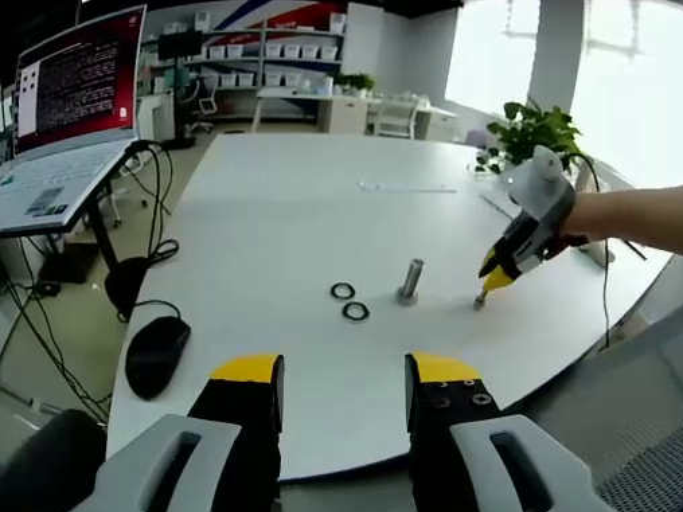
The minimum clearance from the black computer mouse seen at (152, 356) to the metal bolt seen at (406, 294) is 280 mm.
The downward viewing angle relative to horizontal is 36 deg.
